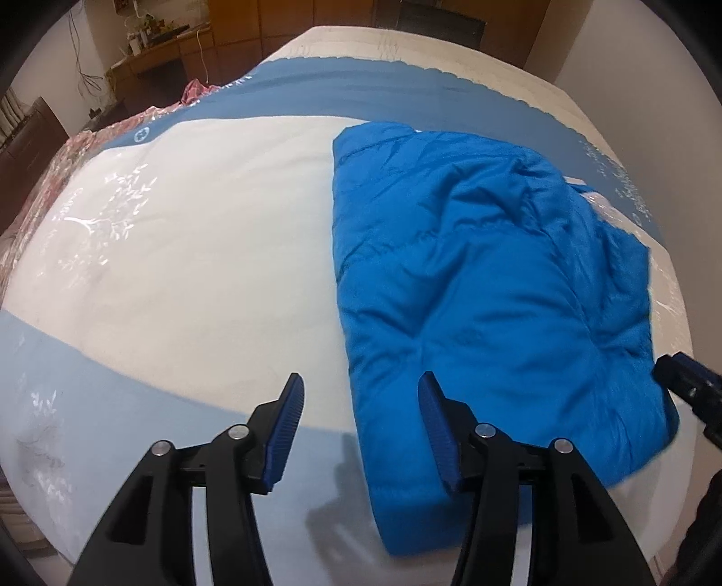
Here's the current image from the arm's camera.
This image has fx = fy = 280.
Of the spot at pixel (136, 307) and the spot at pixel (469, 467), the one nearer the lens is the spot at pixel (469, 467).
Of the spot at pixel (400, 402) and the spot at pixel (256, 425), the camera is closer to the spot at pixel (256, 425).
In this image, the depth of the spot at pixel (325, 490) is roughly 6.2 in.
